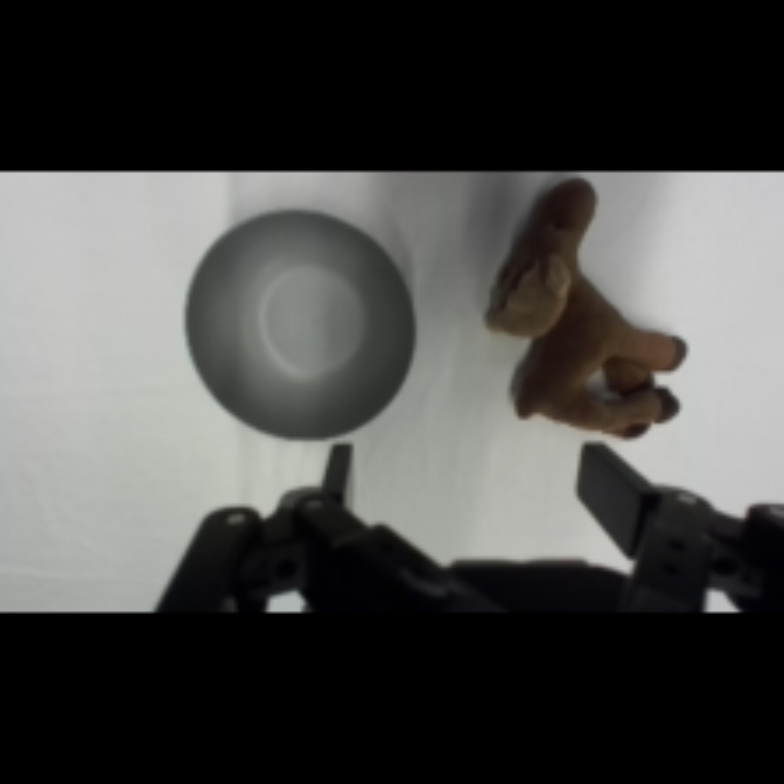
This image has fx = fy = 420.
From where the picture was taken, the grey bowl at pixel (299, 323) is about thirty-eight centimetres away.
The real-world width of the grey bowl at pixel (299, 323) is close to seventeen centimetres.
